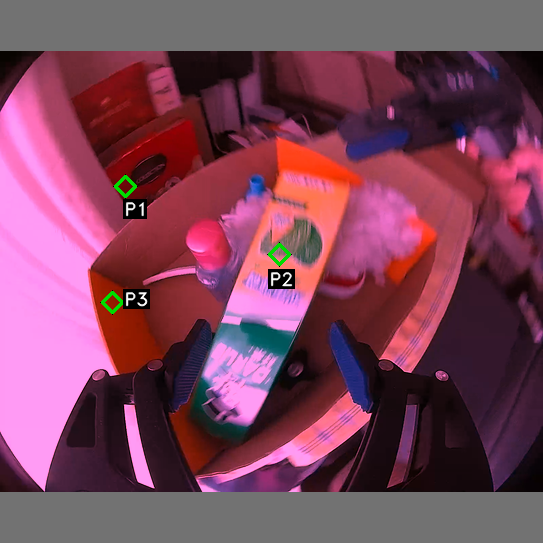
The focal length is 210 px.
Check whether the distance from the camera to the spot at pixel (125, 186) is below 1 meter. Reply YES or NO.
YES
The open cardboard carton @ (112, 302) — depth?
~0.200 meters
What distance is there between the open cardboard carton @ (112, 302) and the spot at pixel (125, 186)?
~0.426 meters
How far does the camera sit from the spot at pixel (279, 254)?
~0.156 meters
